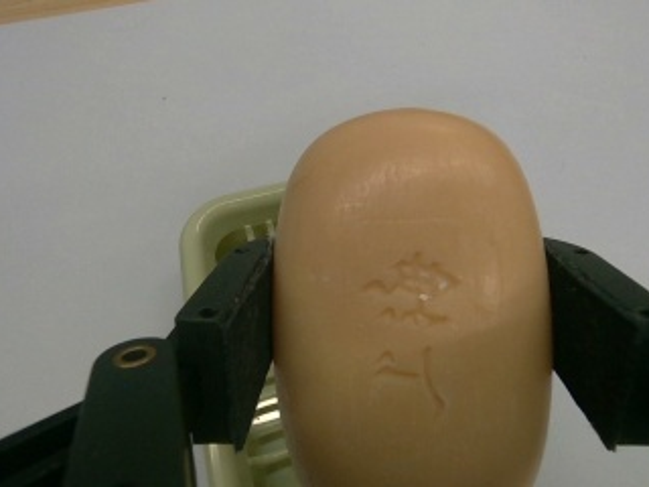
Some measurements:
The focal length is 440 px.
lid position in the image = No lid in view.
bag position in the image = Not in the image.
pale cream soap dish position in the image = (x=224, y=232)
